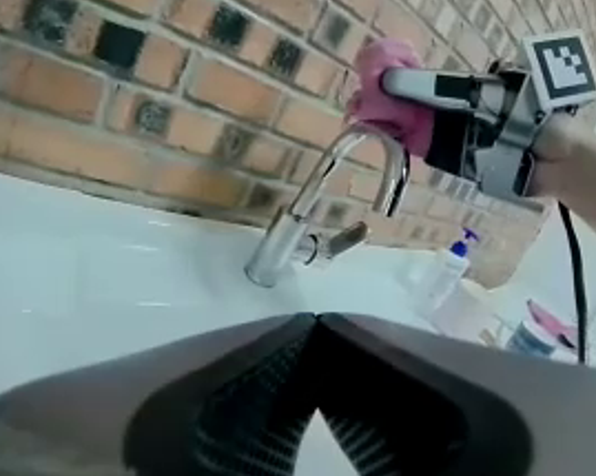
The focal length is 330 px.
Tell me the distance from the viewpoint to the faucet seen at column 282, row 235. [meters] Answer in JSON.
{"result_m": 0.421}

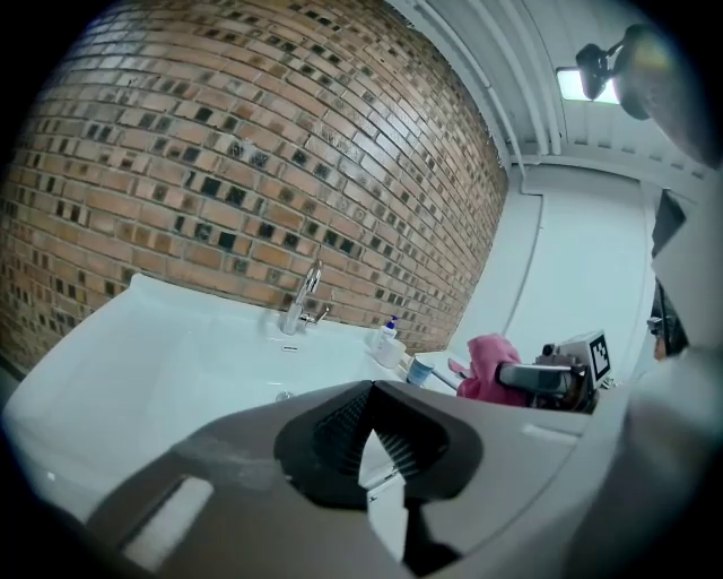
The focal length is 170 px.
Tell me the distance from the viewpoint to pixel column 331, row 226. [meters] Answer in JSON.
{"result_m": 0.537}

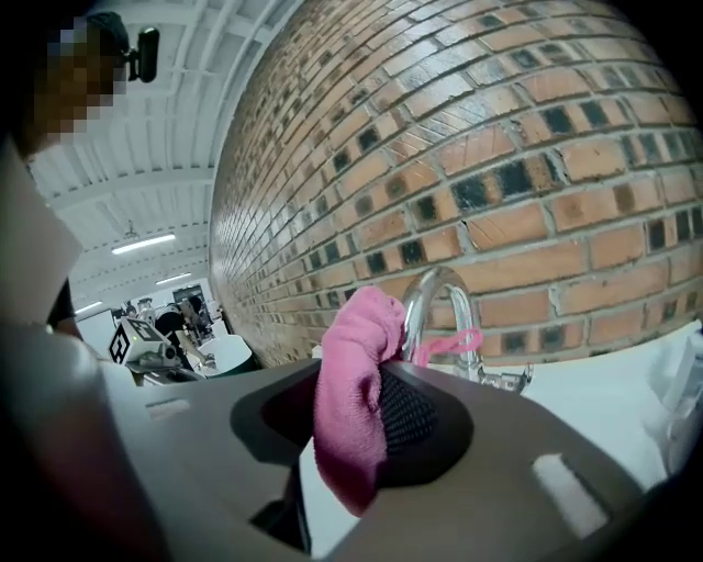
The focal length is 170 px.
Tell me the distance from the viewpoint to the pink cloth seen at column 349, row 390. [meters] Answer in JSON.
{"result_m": 0.081}

